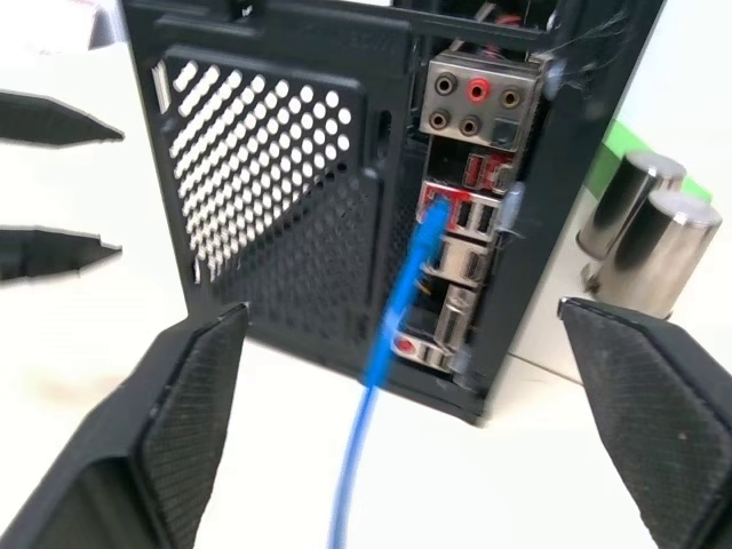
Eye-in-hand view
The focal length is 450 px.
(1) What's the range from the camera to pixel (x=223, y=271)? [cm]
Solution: 25.1
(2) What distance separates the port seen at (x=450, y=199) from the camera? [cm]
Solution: 18.2
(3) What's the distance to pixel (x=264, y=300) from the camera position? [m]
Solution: 0.254
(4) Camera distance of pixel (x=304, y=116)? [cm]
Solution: 17.9
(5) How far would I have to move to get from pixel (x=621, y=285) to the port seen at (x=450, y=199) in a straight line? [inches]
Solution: 8.1
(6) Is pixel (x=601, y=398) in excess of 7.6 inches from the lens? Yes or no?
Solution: No
